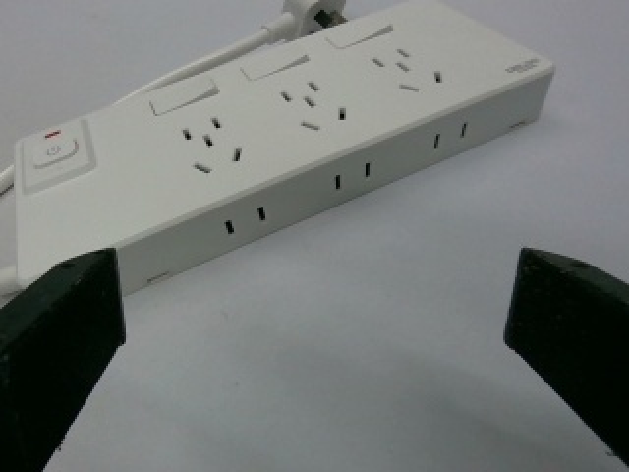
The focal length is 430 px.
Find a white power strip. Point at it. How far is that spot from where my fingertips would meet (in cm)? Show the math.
Where the fingertips would meet: pixel (308, 260), depth ≈ 11.2 cm
White power strip: pixel (181, 172), depth ≈ 15.5 cm
Ahead = object depth - fingertip depth = 15.5 - 11.2 = 4.3 cm
Right of the fingertips ≈ -4.2 cm
Down from the fingertips ≈ -3.0 cm
Total distance = √(ahead² + right² + down²) = √(4.3² + (-4.2)² + (-3.0)²) = 6.7 cm
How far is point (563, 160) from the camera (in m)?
0.165
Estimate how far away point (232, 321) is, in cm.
14.1
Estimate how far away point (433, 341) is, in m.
0.127
